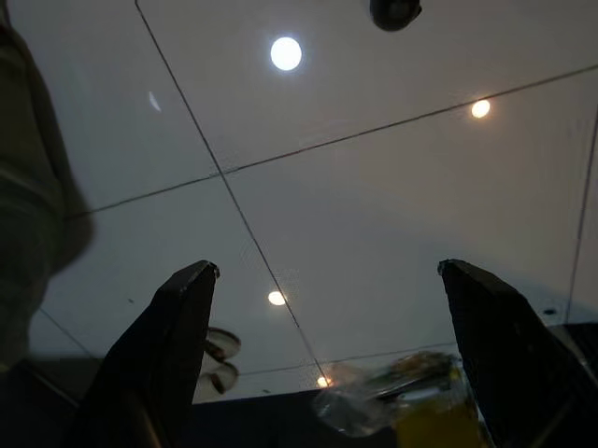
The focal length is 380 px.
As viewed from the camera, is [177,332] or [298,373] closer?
[177,332]

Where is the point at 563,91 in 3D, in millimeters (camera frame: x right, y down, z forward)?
(390, -197, 563)

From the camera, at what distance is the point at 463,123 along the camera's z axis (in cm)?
59.6

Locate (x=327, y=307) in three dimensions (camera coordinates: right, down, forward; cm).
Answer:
(5.1, 19.8, 86.1)

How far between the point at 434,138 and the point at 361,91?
5.81 inches

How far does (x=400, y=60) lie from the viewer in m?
0.539

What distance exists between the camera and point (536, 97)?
570 millimetres

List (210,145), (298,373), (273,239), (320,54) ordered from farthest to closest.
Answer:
(298,373)
(273,239)
(210,145)
(320,54)

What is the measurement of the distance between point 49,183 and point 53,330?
519 mm

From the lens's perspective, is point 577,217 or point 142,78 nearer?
point 142,78

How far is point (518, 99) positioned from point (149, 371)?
653mm

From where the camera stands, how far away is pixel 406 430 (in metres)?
1.012

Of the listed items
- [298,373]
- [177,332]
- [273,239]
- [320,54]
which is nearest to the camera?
[177,332]

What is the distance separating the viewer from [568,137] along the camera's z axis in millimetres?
605

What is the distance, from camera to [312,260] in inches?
30.60

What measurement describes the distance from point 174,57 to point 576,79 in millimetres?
593

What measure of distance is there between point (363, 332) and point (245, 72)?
651 millimetres

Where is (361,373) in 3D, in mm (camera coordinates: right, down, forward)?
(150, 412, 1006)

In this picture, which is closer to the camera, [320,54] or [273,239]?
[320,54]

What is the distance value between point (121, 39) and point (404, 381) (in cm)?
96.7

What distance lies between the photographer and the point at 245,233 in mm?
738

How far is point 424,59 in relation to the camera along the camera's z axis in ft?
1.765

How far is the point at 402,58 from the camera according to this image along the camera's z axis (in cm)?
53.8
